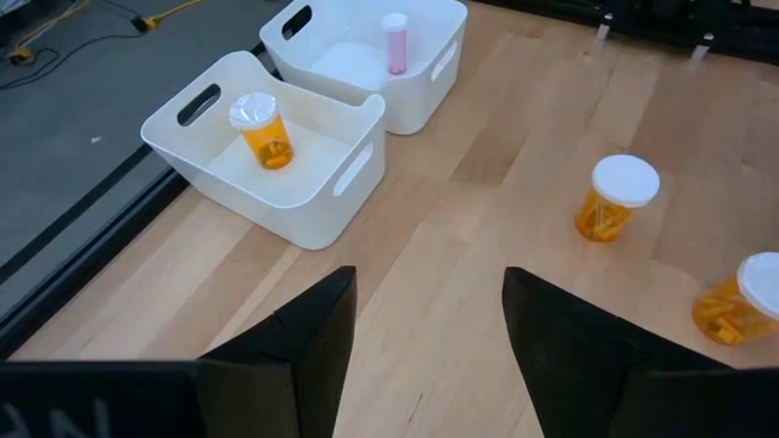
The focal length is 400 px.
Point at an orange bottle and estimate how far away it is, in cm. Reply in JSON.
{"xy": [262, 128], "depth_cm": 36.1}
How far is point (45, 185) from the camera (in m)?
1.729
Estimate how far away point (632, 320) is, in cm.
30.3
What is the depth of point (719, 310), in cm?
27.6
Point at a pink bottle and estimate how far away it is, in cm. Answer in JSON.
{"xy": [396, 43], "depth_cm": 44.9}
